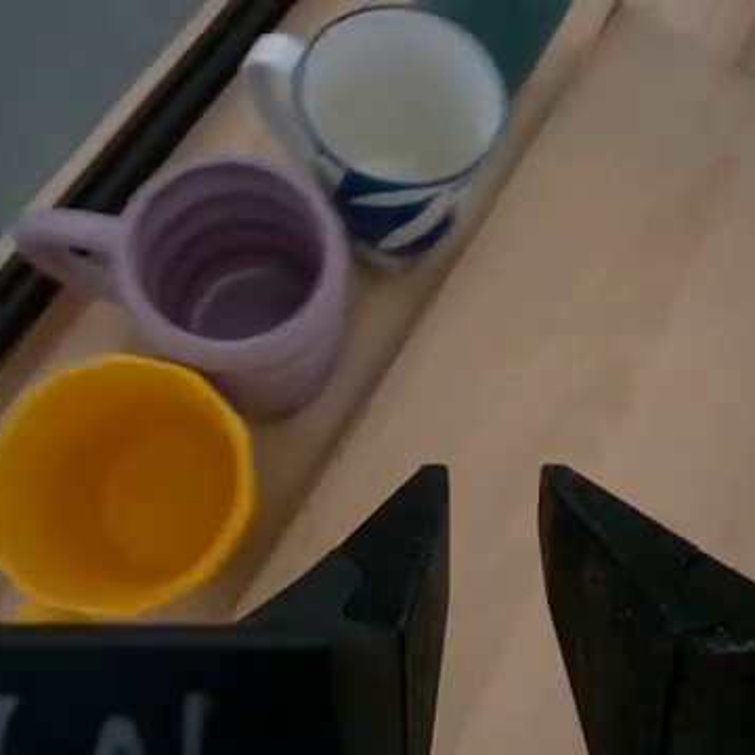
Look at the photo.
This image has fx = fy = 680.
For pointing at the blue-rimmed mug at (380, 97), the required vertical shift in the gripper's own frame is up.
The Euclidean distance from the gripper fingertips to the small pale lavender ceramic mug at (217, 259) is 24.0 cm.
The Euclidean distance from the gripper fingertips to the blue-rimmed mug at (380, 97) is 20.0 cm.
